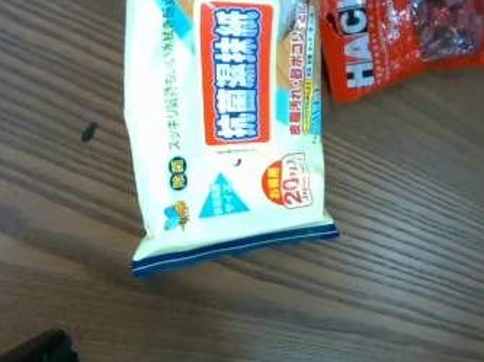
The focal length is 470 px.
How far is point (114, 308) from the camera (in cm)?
29.5
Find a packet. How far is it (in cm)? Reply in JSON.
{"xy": [223, 93], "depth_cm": 28.0}
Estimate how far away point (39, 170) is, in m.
0.27
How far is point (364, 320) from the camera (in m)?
0.38
